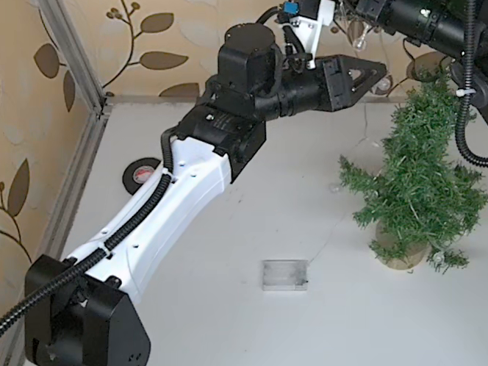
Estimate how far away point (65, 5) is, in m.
1.092
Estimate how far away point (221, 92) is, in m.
0.615
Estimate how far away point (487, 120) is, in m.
0.557
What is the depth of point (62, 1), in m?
1.082
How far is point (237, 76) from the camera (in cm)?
58.8
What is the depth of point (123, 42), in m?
1.160
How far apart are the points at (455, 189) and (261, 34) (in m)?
0.359
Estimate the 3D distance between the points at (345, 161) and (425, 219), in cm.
18.8
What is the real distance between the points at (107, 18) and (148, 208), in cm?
74.2
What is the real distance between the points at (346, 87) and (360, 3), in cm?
11.8
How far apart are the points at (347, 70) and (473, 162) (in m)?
0.214
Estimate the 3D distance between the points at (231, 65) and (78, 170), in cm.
74.4
